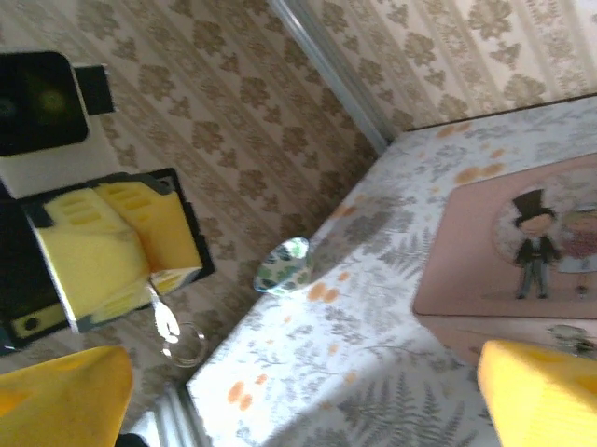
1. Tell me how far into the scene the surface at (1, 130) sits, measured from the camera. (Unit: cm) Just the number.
15.2
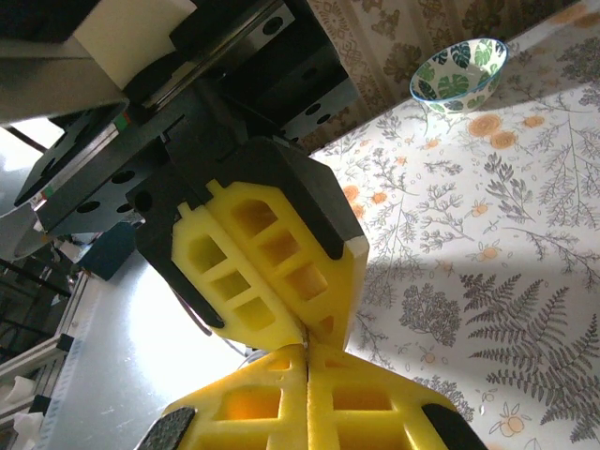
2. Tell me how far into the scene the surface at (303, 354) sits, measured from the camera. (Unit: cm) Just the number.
8.3
